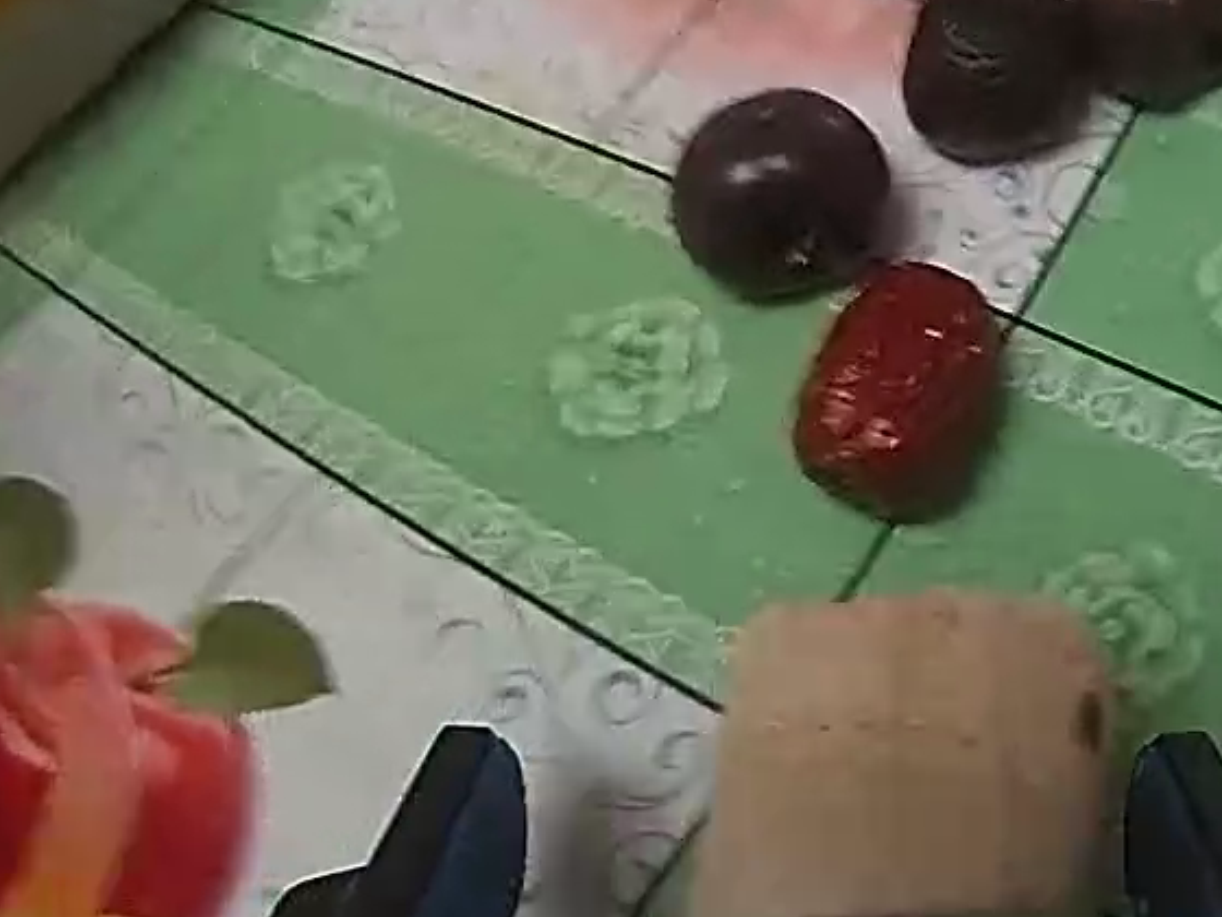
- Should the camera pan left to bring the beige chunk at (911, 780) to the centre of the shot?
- No.
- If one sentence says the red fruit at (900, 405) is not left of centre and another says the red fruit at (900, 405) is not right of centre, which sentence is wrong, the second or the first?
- The second.
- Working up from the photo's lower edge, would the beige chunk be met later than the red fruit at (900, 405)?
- No.
